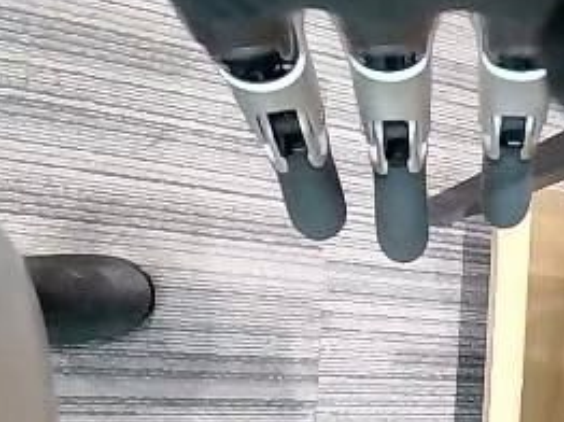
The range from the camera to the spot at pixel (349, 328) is 57.3 centimetres.
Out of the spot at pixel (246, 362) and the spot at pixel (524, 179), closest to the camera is the spot at pixel (524, 179).
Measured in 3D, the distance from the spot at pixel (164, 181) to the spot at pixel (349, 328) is 19.2 centimetres.
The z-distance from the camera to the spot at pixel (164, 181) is 56.2 centimetres.
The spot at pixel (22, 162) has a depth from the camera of 54.4 centimetres.
